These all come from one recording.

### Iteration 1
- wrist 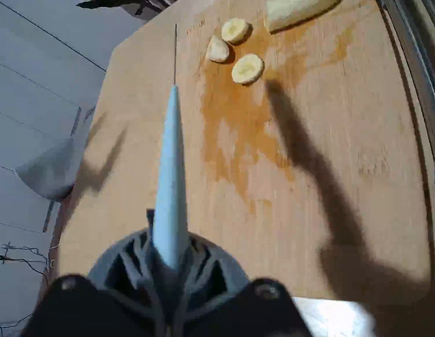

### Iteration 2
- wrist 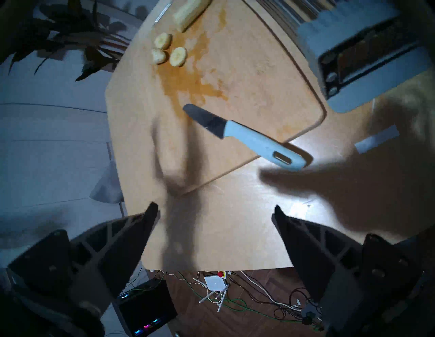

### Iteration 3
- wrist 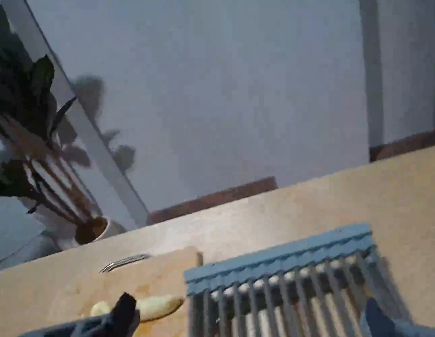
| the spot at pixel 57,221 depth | 1771 millimetres |
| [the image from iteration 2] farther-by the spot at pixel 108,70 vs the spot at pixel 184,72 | 1044 millimetres |
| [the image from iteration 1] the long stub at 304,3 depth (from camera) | 251 millimetres |
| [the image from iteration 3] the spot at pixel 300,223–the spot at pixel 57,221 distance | 1637 millimetres |
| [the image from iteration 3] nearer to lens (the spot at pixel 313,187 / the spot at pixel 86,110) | the spot at pixel 313,187 |
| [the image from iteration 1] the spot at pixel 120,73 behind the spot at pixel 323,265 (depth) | 341 millimetres |
